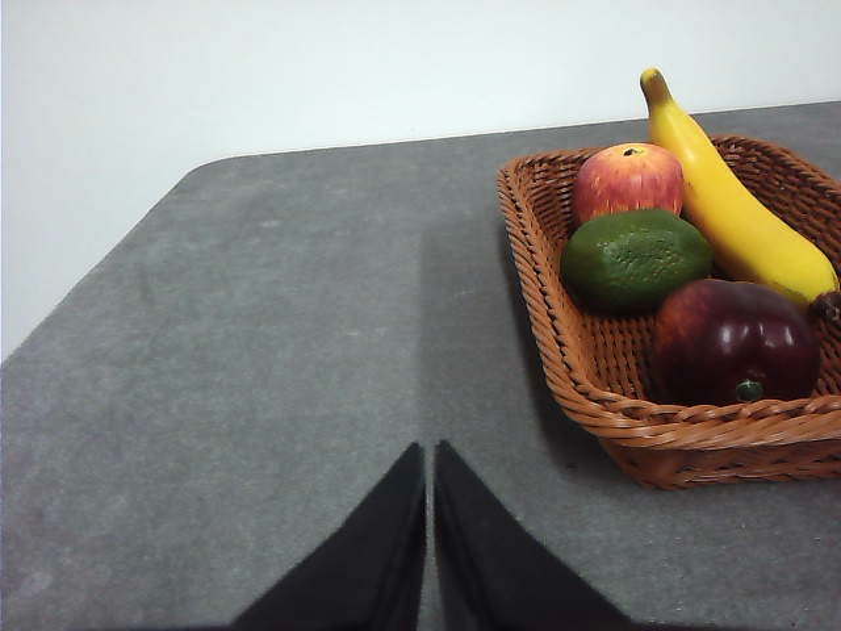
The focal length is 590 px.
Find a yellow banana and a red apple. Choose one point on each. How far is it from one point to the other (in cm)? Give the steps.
Yellow banana: pixel (737, 210), depth ≈ 35.4 cm
Red apple: pixel (627, 179), depth ≈ 36.1 cm
Offset in the image plane ≈ 6.6 cm
Depth offset = 36.1 - 35.4 = 0.7 cm
Distance = √(offset in the image plane² + depth offset²) = √(6.6² + 0.7²) = 6.6 cm
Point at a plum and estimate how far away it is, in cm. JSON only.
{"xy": [733, 342], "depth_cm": 24.6}
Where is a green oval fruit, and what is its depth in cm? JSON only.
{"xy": [636, 258], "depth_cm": 31.4}
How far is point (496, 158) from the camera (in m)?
0.638
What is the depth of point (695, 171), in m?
0.380
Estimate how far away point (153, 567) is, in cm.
24.2
